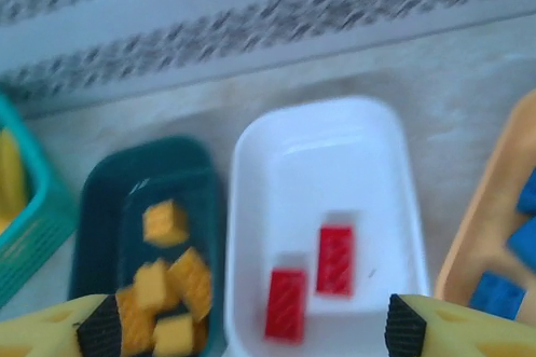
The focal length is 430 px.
If the hand sits mid-frame, which side of it, left or right, has more room to spare because of the orange plastic tub located at <478, 216>?
left
If a crop mistakenly cut the part of the orange plastic tub located at <478, 216> out of the photo, which half was kept, right or left?
left
To slide the dark teal plastic tub located at <96, 216> toward the centre of the photo, which side of it should I push, left or right?
left
